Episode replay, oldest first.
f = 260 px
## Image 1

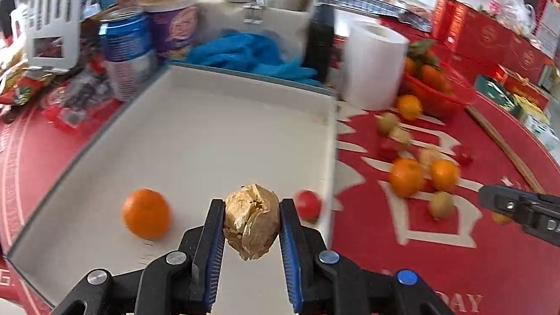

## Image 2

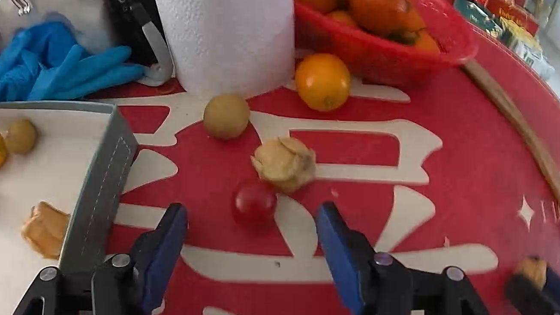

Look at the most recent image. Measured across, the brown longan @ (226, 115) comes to 2.5 centimeters.
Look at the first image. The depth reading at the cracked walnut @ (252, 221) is 9.9 centimeters.
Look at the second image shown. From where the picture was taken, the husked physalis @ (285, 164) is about 11.6 centimeters away.
